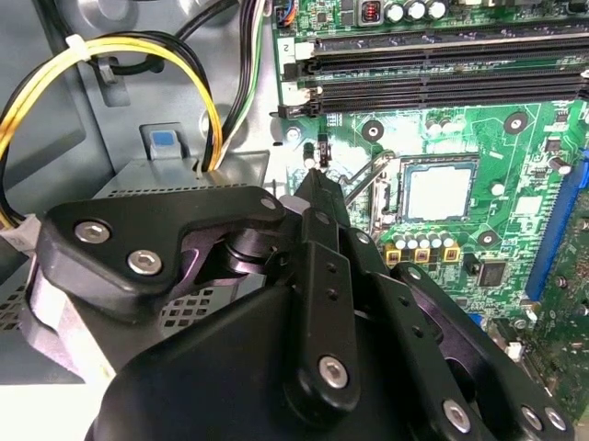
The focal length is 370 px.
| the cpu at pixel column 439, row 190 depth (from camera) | 8.2 in |
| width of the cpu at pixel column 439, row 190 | 1.5 in |
